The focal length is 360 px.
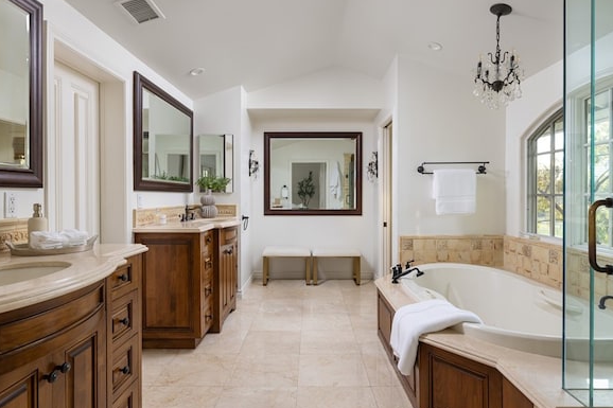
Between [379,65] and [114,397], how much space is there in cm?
382

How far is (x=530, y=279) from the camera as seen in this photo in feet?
9.97

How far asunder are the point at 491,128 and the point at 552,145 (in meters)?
0.62

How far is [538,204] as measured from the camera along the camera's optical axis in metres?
3.23

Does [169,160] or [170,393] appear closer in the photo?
[170,393]

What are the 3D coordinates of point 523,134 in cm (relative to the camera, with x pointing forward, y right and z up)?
(328, 198, 64)

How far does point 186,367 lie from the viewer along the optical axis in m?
2.46

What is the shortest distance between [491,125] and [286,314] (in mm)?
2759

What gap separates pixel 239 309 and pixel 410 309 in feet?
6.80

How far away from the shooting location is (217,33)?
9.39ft

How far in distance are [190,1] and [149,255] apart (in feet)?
5.93

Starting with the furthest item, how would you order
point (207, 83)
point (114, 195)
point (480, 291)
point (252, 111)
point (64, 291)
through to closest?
point (252, 111) → point (207, 83) → point (480, 291) → point (114, 195) → point (64, 291)

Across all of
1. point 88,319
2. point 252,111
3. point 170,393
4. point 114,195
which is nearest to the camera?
point 88,319

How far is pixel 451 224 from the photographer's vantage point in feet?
11.6

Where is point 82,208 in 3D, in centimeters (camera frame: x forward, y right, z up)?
(239, -152, -3)

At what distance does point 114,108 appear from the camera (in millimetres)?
2590

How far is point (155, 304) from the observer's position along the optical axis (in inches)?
105

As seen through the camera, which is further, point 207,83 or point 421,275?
point 207,83

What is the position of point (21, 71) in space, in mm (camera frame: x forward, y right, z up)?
(1622, -1322, 615)

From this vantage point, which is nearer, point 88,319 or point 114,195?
point 88,319

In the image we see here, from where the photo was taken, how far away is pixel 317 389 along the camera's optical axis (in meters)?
2.19

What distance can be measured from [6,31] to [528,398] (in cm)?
265

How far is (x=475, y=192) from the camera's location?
134 inches
